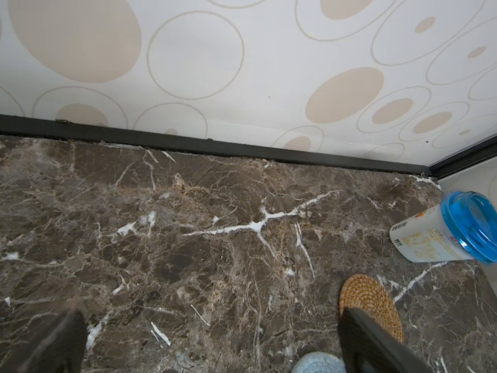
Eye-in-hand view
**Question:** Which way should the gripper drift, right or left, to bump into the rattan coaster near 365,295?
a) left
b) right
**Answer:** b) right

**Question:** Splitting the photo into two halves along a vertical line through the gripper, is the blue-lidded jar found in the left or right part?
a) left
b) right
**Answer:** b) right

